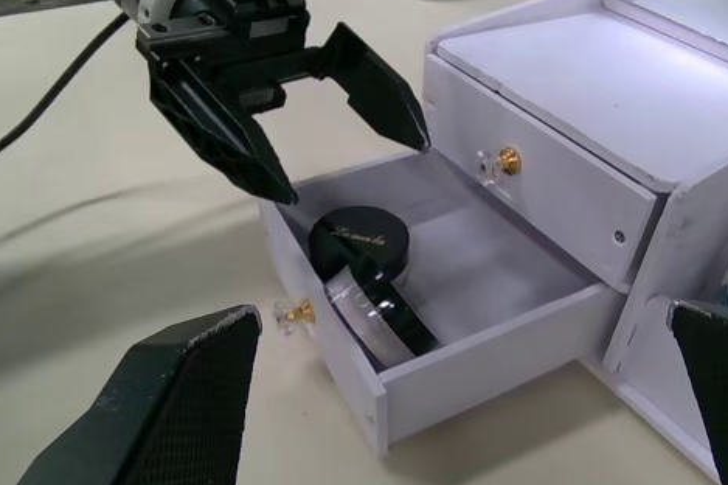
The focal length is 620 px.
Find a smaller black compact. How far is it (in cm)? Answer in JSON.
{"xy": [353, 233], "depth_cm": 32.1}
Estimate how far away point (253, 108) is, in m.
0.280
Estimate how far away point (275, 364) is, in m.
0.310
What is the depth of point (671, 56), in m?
0.329
